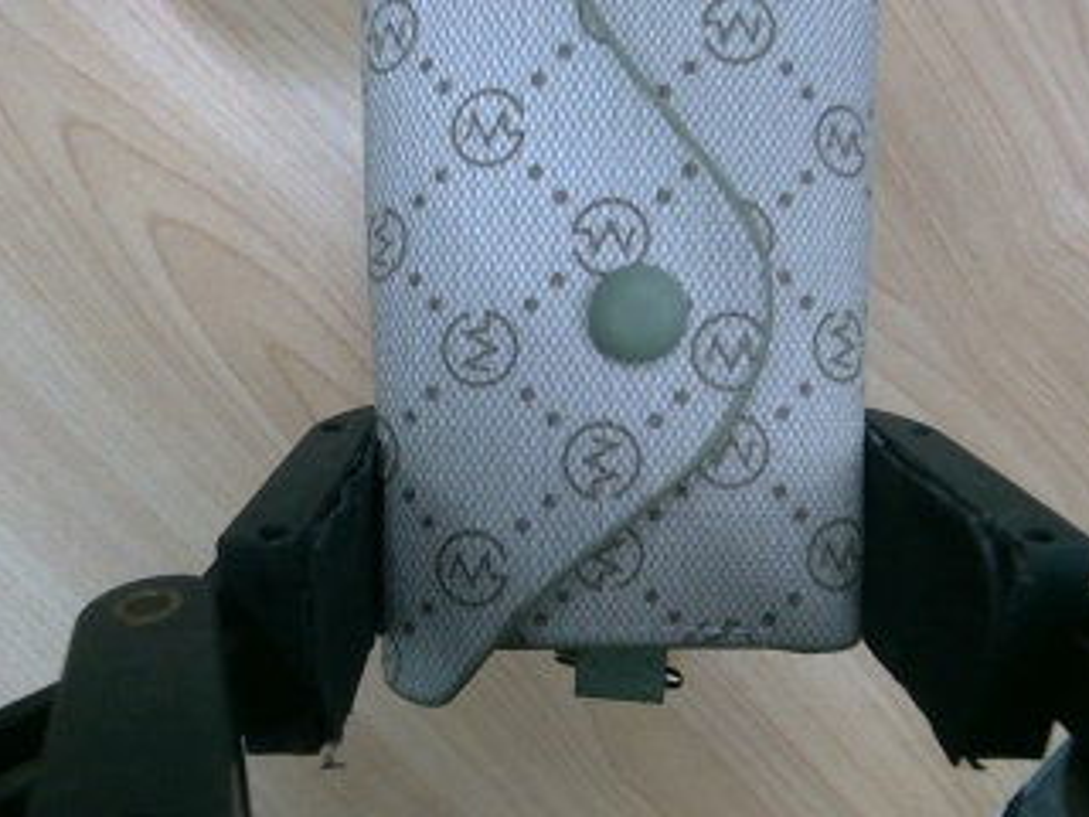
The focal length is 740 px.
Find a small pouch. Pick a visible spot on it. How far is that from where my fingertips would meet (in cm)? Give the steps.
Where the fingertips would meet: at (608, 451), depth ≈ 11.2 cm
Small pouch: at (621, 321), depth ≈ 7.9 cm
Forward = object depth - fingertip depth = 7.9 - 11.2 = -3.3 cm
Right of the fingertips ≈ -0.1 cm
Down from the fingertips ≈ -1.6 cm
Distance = √(forward² + right² + down²) = √((-3.3)² + (-0.1)² + (-1.6)²) = 3.7 cm
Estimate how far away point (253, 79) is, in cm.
17.2
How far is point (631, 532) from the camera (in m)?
0.083
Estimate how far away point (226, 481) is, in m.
0.174
